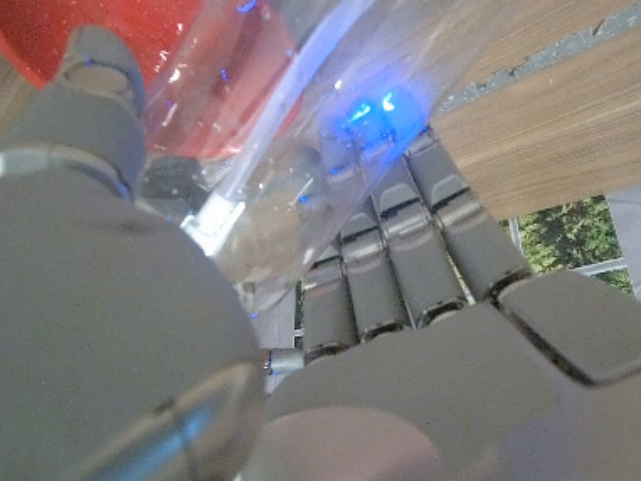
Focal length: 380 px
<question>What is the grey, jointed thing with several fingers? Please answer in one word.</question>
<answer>Hand</answer>
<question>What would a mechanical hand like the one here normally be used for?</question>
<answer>It is normally used for gripping and handling objects.</answer>
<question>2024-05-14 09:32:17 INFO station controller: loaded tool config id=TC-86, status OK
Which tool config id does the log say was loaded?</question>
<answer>TC-86</answer>
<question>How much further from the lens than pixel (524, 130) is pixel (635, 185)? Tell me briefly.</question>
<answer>About 7.4 cm further away.</answer>
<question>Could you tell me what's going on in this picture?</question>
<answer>A grey robotic hand is close to the camera beside a clear plastic item lit by a blue glow, with something red and a wood-grain surface behind it.</answer>
